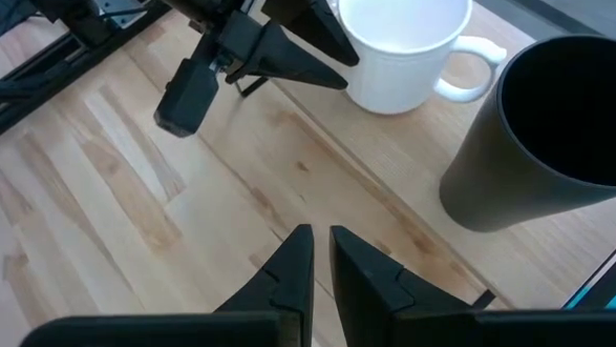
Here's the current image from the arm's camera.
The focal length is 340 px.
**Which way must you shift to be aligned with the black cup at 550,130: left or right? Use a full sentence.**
Relative to the end effector, the black cup at 550,130 falls on the right.

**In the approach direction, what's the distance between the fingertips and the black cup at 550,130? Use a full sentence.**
The fingertips would come level with the black cup at 550,130 after a forward move of 105 millimeters.

